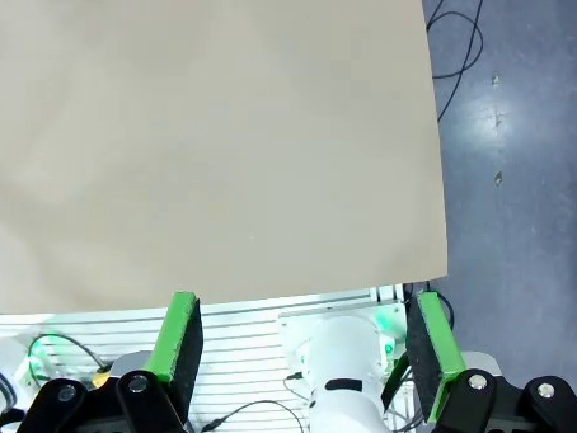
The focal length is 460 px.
### Which sits closer to the camera, point 568,262 or point 328,324, in this frame?
point 328,324

### Could you tell me how far apart point 328,324 and point 253,158 really are? Round it.
approx. 37 centimeters

### How far off is point 475,326 from whoever took this picture? Round it.
approx. 169 centimeters

### Distance of point 253,158 from the lens? Round it.
approx. 61 centimeters

### From the camera's point of view, how much farther is point 455,290 than point 426,212? Round it.
approx. 103 centimeters

### Report the point-to-point distance between point 568,262 and point 426,212. Round it.
approx. 131 centimeters

### Point 67,180 — depth? Round it.
approx. 65 centimeters

